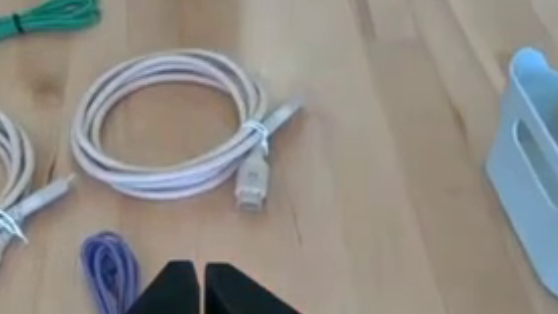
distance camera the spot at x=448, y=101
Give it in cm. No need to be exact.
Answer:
51
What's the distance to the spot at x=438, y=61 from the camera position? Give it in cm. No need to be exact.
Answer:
54
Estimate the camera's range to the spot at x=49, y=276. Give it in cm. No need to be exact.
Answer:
39
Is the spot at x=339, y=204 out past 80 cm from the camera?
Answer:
no
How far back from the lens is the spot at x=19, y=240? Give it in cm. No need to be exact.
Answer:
40
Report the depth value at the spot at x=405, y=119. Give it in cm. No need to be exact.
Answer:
49
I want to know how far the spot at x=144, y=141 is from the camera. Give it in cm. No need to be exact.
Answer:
47
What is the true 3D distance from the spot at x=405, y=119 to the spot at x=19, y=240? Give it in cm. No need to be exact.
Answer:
28
